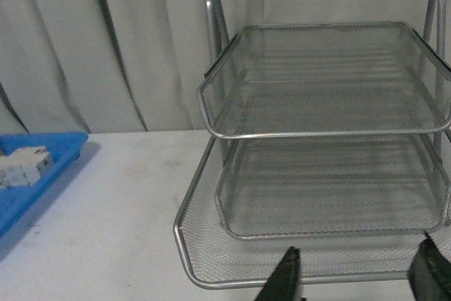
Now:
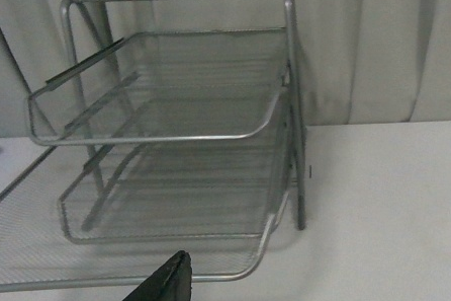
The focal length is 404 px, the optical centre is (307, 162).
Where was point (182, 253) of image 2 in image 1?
on the gripper
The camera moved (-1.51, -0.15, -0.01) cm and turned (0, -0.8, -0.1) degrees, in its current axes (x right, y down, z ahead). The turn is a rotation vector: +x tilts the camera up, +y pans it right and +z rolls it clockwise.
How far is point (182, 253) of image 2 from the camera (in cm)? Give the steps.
In image 1: it moves with the camera, so can't triangulate
Estimated depth ≈ 9.7 cm
